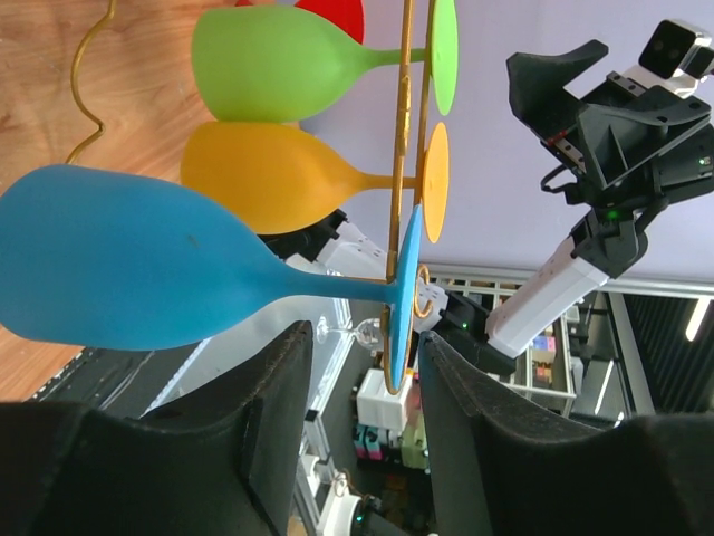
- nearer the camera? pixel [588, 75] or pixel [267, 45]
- Pixel [267, 45]
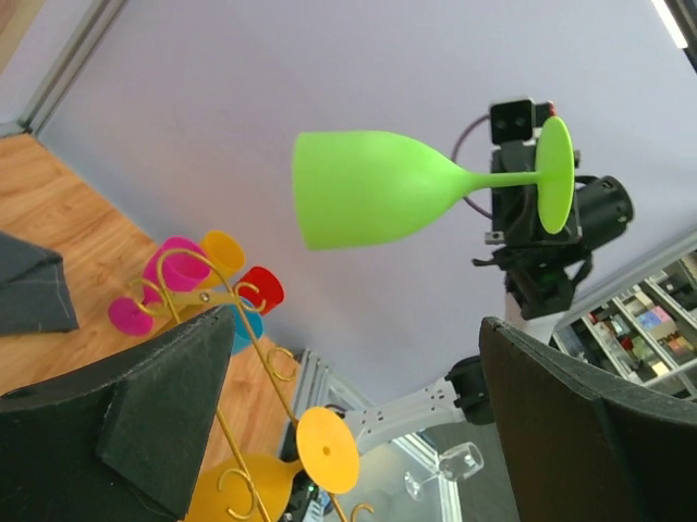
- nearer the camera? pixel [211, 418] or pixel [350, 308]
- Pixel [211, 418]
